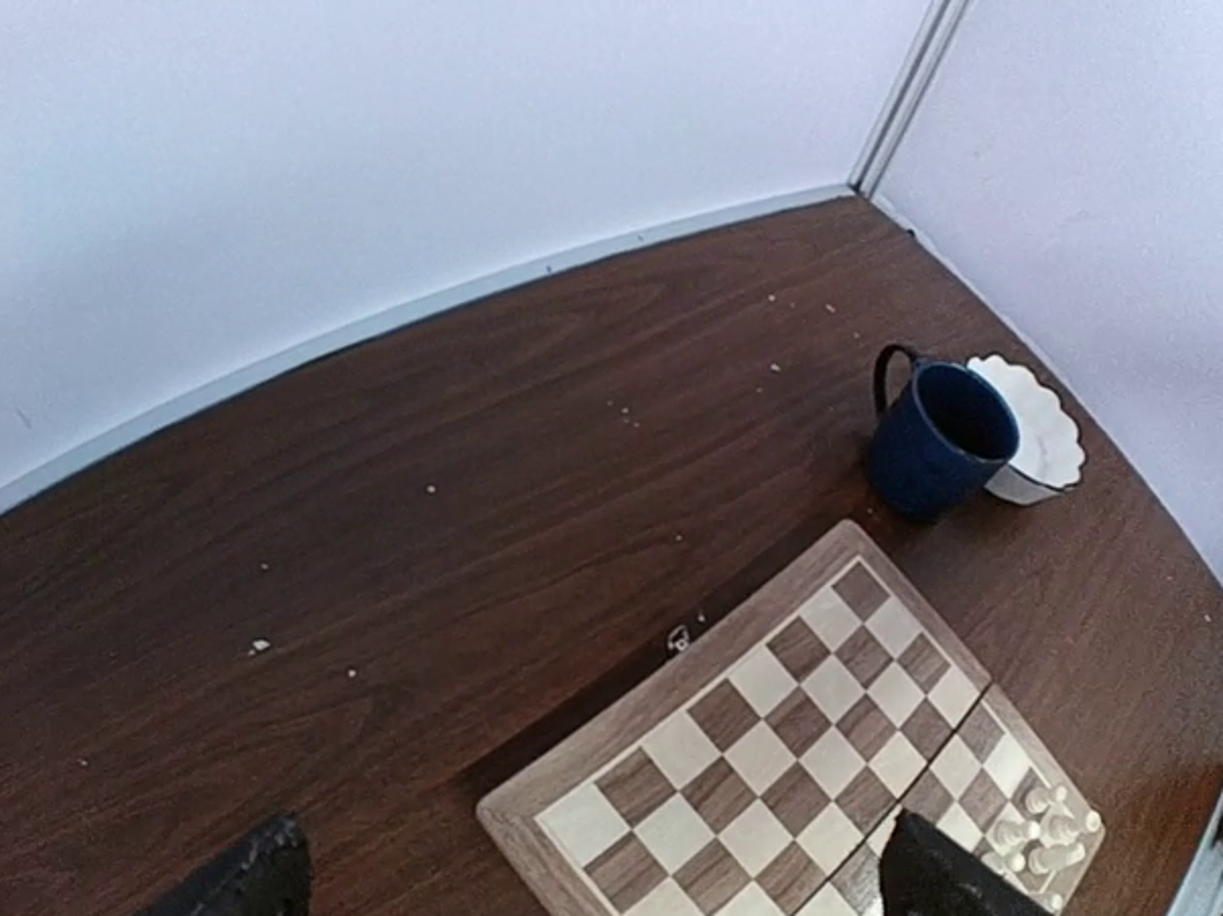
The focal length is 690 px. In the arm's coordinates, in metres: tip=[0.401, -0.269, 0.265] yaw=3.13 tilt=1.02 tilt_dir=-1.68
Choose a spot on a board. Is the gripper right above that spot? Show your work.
Board: at (701, 833)
Spot straight below the gripper: (521, 893)
Offset right in the image ≈ 0.085 m
Offset up in the image ≈ 0.029 m
Image right, in the arm's axes = (cos(yaw), sin(yaw)) = (cos(3.13), sin(3.13)) = (-1.000, 0.012)
Image up, in the arm's axes = (-sin(yaw), cos(yaw)) = (-0.012, -1.000)
Move = offset right · image right + offset up · image up = 0.085 · (-1.000, 0.012) + 0.029 · (-0.012, -1.000) = (-0.085, -0.028) m
Target = tip + move = (0.401, -0.269) + (-0.085, -0.028) = (0.316, -0.297) m
Length of the move = √((-0.085)² + (-0.028)²) = 0.089 m
Lined up (within 0.02 m)? 0.089 ≥ 0.02, so no
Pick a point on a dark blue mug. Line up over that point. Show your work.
Dark blue mug: at (941, 451)
Spot straight below the gripper: (521, 893)
Offset right in the image ≈ 0.244 m
Offset up in the image ≈ 0.243 m
Image right, in the arm's axes = (cos(yaw), sin(yaw)) = (cos(3.13), sin(3.13)) = (-1.000, 0.012)
Image up, in the arm's axes = (-sin(yaw), cos(yaw)) = (-0.012, -1.000)
Move = offset right · image right + offset up · image up = 0.244 · (-1.000, 0.012) + 0.243 · (-0.012, -1.000) = (-0.247, -0.240) m
Target = tip + move = (0.401, -0.269) + (-0.247, -0.240) = (0.154, -0.509) m
Length of the move = √((-0.247)² + (-0.240)²) = 0.344 m
Lined up before moving (within 0.02 m)? 0.344 ≥ 0.02, so no
